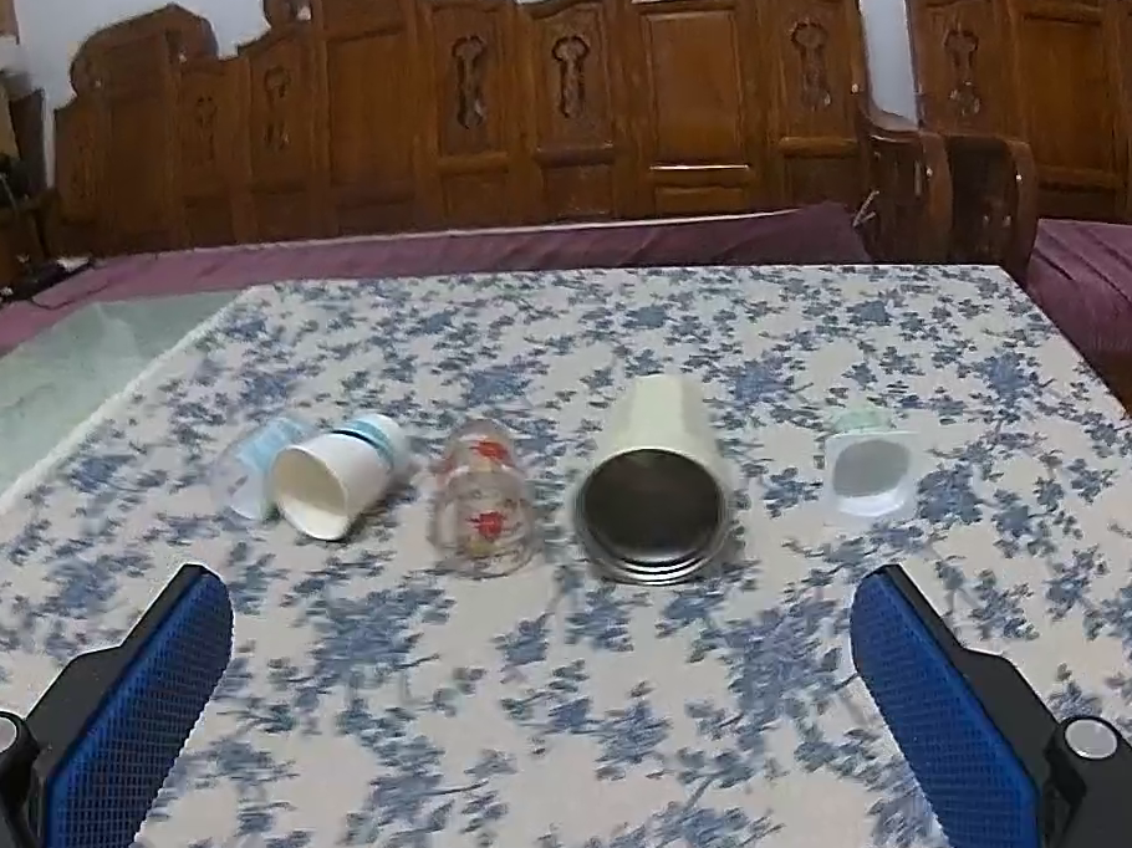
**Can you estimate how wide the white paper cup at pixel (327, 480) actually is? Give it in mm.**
62

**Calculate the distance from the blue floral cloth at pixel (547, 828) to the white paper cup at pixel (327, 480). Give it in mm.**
272

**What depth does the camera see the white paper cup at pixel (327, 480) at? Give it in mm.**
486

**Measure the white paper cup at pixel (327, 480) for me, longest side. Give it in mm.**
102

